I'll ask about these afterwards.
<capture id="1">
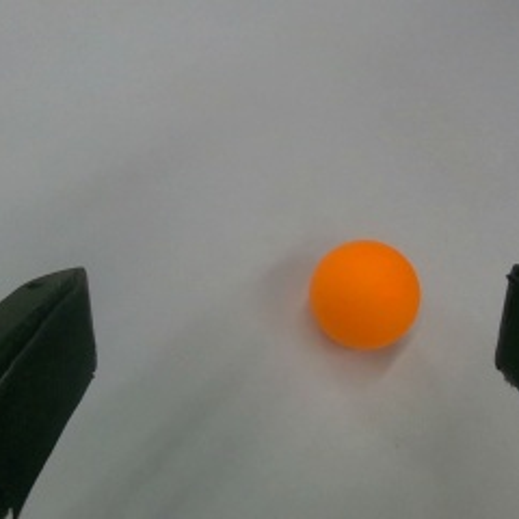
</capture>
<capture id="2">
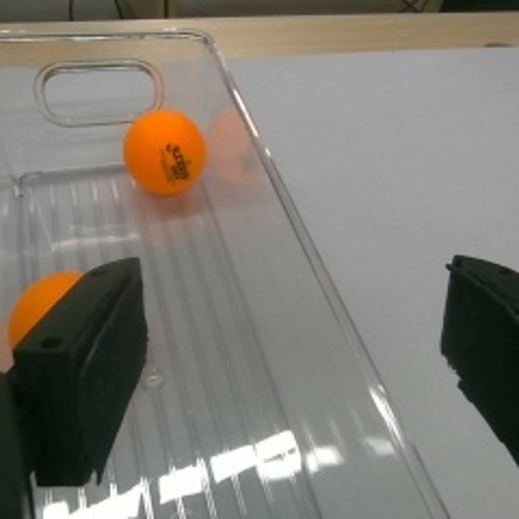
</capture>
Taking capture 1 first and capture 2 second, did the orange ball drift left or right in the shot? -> Left.
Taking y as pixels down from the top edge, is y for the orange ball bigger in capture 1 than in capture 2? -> Yes.
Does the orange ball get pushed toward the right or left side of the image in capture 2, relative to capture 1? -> Left.
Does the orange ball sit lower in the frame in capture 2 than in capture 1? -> No.
